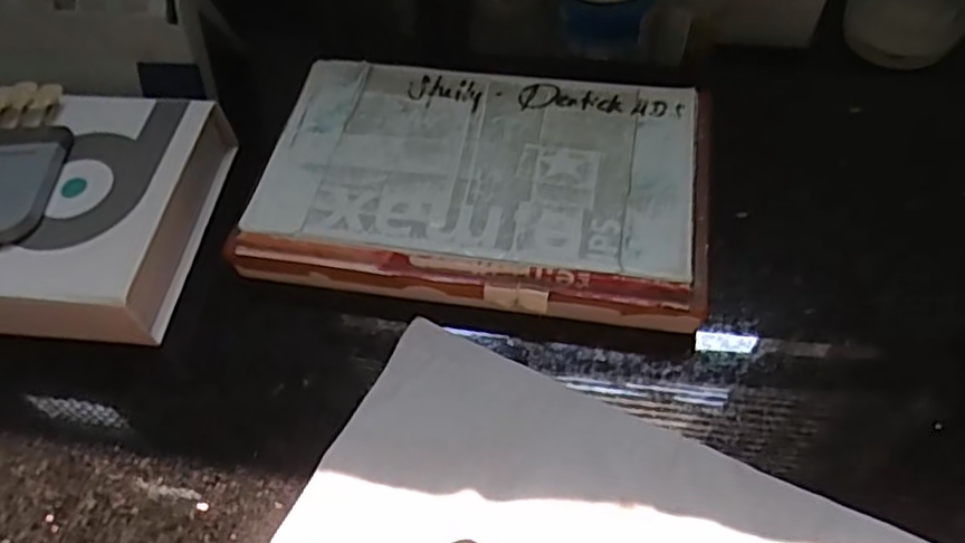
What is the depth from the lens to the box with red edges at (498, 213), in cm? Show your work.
Edge pixels: (223, 246), (708, 305)
Physical size parallel to the image plane: about 17.0 cm
Size in the image = sqrt((708 - 223)^2 + (305 - 246)^2) = 489 px
Focal length: about 730 px
Distance from the camera = focal length * physical size / size in the image = 730 * 17.0 / 489 = 25.4 cm
